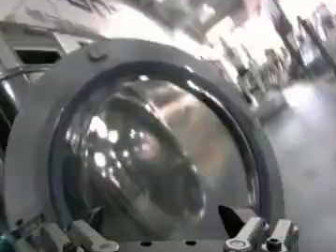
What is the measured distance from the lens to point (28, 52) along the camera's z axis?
2.225 feet

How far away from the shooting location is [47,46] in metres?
0.743

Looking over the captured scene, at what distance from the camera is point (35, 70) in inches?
25.64

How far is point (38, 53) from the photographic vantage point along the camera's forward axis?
699 mm

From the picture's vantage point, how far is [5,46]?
63.4cm
